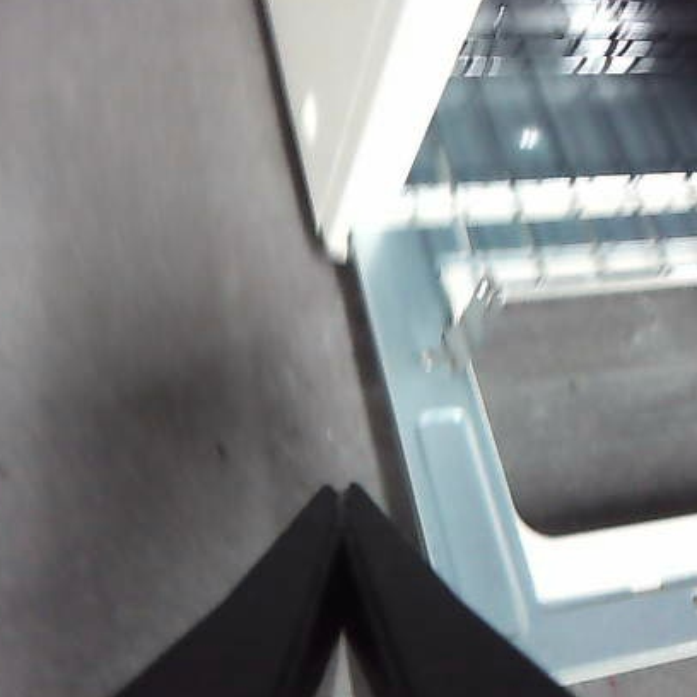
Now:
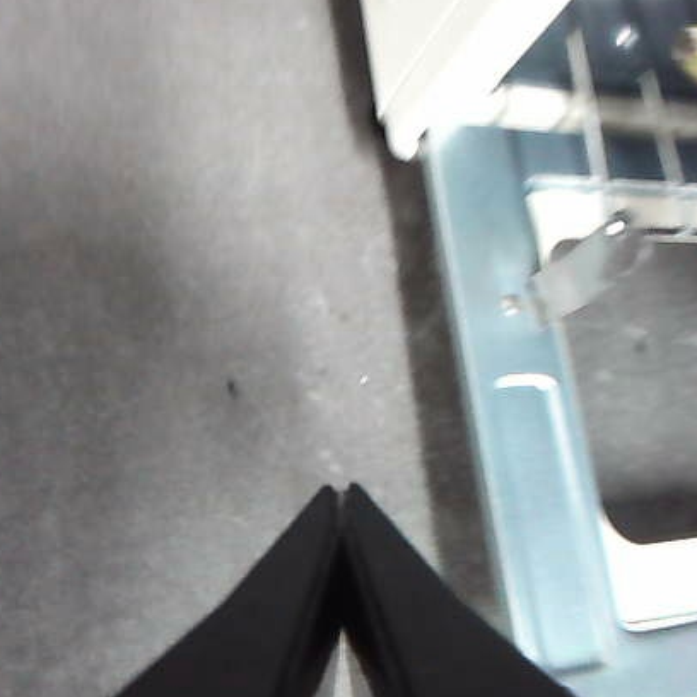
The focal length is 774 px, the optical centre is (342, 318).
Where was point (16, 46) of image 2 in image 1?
[44, 215]
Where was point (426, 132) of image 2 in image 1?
[350, 236]
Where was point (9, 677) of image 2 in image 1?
[56, 686]
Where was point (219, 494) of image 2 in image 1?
[215, 535]
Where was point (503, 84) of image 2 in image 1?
[402, 191]
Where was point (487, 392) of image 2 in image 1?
[412, 427]
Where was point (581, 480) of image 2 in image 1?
[495, 489]
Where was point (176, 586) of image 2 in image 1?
[184, 610]
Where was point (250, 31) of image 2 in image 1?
[222, 178]
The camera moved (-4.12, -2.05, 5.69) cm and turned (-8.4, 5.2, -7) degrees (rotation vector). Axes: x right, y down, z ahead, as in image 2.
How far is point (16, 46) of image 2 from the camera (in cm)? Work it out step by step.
In image 1: (44, 215)
Lens distortion: small
Without the rotation = (44, 215) rotated by (8.4, -5.2, 7) degrees = (-29, 46)
Parallax in x = -29 - 16 = -45 px
Pixels from centre = -29 - 342 = -371 px
Depth = (focal length · move right - pixels from centre · move ahead) / parallax = (774 · (-4.12) - (-371) · 5.69) / (-45) = (-3188.88 - (-2110.99)) / (-45) = -1077.89 / (-45) = 24.0 cm
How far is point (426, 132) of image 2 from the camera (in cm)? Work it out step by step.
In image 1: (350, 236)
Lens distortion: small
Without the rotation = (350, 236) rotated by (8.4, -5.2, 7) degrees = (296, 116)
Parallax in x = 296 - 426 = -130 px
Pixels from centre = 296 - 342 = -46 px
Depth = (focal length · move right - pixels from centre · move ahead) / parallax = (774 · (-4.12) - (-46) · 5.69) / (-130) = (-3188.88 - (-261.74)) / (-130) = -2927.14 / (-130) = 22.5 cm
